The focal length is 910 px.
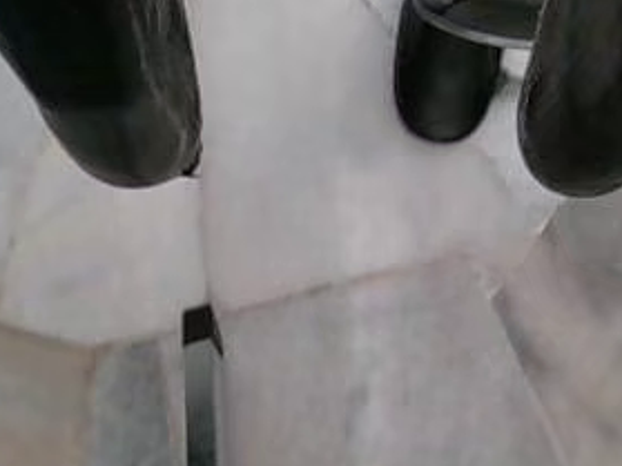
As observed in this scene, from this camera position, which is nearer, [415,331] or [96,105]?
[96,105]

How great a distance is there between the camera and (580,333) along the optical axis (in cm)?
63.7

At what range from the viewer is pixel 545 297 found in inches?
24.99

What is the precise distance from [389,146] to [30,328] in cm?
29.1

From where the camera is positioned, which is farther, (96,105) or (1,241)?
(1,241)

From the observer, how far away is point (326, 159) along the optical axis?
0.65m

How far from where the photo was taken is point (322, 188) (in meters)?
0.65

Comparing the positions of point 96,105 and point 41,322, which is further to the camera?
point 41,322

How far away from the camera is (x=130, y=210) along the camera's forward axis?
25.79 inches

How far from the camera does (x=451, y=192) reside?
0.66 metres

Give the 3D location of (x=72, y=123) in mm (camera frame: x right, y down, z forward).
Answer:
(-21, -10, 80)

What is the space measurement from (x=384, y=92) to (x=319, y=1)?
79 mm

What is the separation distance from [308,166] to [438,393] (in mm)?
187

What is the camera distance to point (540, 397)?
63.5cm

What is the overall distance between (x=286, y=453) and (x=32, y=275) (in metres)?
0.22

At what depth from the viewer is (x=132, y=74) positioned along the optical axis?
0.07 metres

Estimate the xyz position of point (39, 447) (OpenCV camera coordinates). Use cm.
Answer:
(-19.4, 15.3, 65.8)

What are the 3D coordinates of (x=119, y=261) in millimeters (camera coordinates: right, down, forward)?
(-137, 20, 656)

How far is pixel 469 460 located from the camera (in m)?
0.64

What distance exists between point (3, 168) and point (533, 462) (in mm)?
435

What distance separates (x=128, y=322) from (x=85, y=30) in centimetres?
60.4
